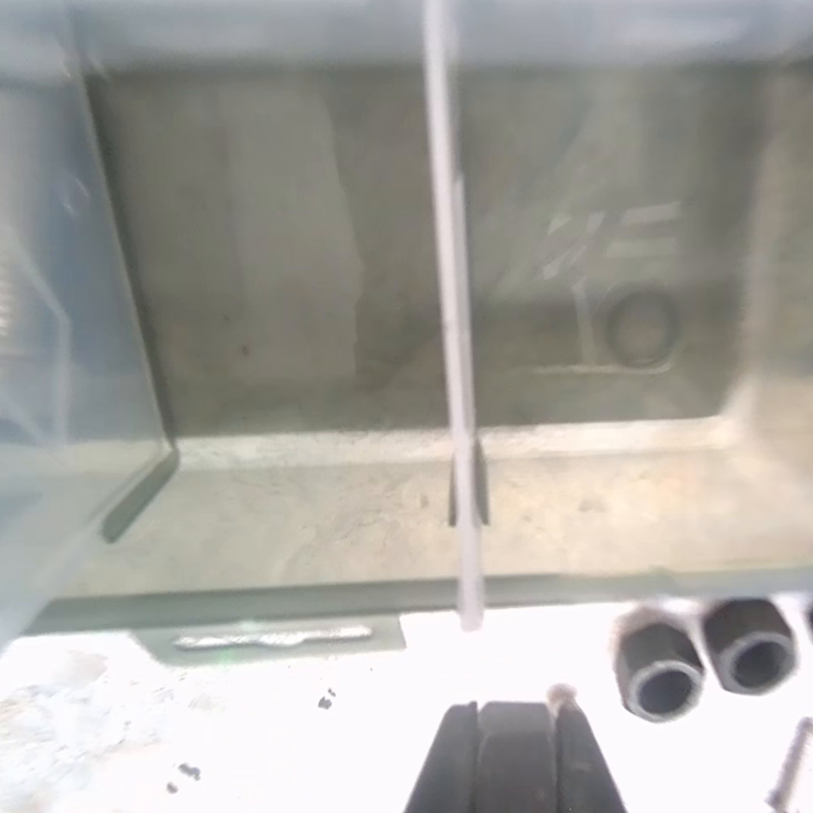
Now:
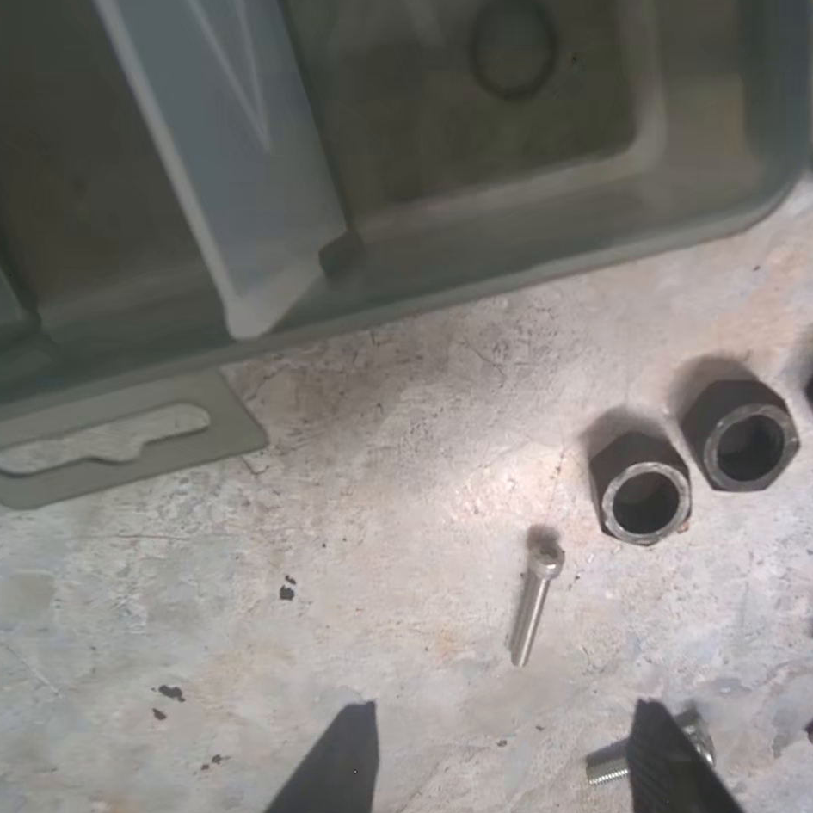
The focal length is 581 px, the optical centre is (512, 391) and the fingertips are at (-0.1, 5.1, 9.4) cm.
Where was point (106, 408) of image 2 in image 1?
[291, 619]
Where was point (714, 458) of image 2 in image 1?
[729, 667]
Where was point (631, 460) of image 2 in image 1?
[661, 656]
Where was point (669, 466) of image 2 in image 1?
[691, 667]
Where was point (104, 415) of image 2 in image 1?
[291, 628]
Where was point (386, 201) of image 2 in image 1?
[506, 419]
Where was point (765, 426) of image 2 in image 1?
[774, 651]
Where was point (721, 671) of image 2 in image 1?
out of view
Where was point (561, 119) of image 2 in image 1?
[665, 386]
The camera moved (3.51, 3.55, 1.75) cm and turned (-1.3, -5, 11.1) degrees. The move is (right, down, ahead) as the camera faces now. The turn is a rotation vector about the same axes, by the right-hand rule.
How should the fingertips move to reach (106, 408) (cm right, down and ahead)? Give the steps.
In image 1: (291, 619)
Lens distortion: small
Corrected for the turn = (291, 619) rotated by (1.3, 5, -11.1) degrees = (393, 631)
Disparity in x = 393 - 106 = 287 px
Pixels from centre = 393 - 512 = -119 px
Depth = (focal length · move right - pixels from centre · move ahead) / disparity = (581 · 3.51 - (-119) · 1.75) / 287 = (2039.31 - (-208.25)) / 287 = 2247.56 / 287 = 7.8 cm
Right of the camera = (x - centre x) · depth / focal length = (106 - 512) · 7.8 / 581 = -5.5 cm
Down from the camera = (y - centre y) · depth / focal length = (408 - 391) · 7.8 / 581 = 0.2 cm
Offset = (right, down, depth) - fingertips = (-5.5, 0.2, 7.8) - (-0.1, 5.1, 9.4) = (-5.4, -4.9, -1.6) cm
Would closing now pinch that exact spot? no
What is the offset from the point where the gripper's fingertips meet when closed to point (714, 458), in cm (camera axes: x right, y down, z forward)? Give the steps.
In image 1: (729, 667)
Lens distortion: small, but non-square pixels can throw off triangulation
Estimated depth ≈ 12.6 cm
Right of the camera ≈ 4.4 cm
Down from the camera ≈ 1.3 cm
Offset = (right, down, depth) - fingertips = (4.4, 1.3, 12.6) - (-0.1, 5.1, 9.4) = (4.5, -3.8, 3.2) cm
Would closing now pinch that exact spot? no
